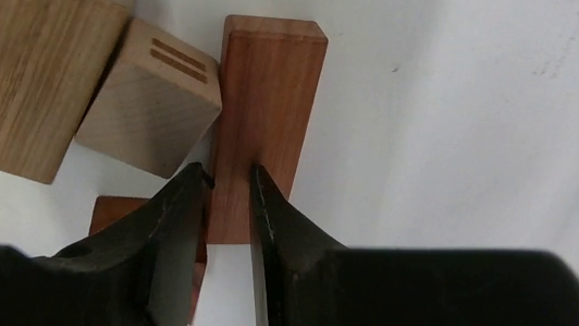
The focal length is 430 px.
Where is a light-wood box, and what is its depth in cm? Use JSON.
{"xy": [157, 104], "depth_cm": 10.8}
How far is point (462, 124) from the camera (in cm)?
16.6
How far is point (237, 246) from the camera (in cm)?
19.2
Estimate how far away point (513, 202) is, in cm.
19.5
